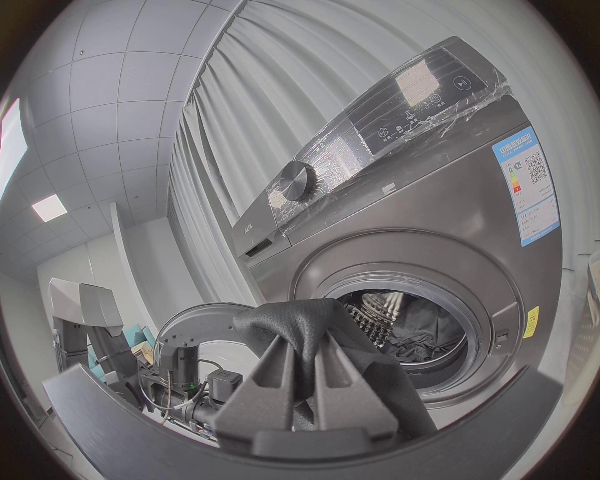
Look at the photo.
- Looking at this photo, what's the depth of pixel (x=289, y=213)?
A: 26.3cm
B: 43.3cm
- A
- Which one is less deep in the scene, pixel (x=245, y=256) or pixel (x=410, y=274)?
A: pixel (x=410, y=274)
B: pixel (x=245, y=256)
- A
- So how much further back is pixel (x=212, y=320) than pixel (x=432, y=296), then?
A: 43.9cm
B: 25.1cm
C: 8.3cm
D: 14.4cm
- D
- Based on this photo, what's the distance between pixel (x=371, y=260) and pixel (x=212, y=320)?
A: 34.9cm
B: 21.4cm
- A
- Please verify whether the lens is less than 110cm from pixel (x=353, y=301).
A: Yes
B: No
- A
